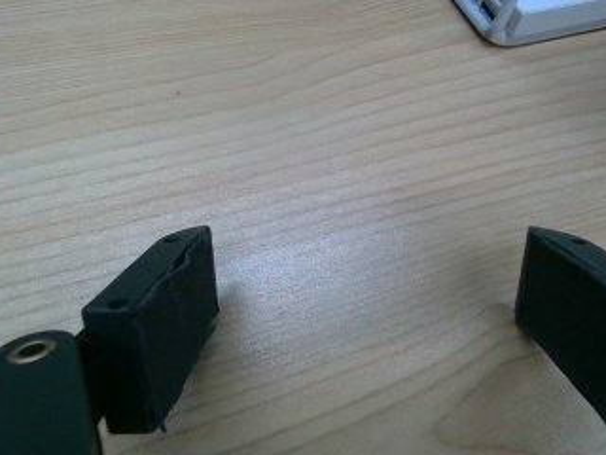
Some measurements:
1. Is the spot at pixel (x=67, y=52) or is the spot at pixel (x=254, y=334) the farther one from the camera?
The spot at pixel (x=67, y=52) is more distant.
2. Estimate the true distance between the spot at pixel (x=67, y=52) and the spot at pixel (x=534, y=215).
The distance is about 0.169 m.
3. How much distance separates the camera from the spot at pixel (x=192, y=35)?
Looks like 0.156 m.
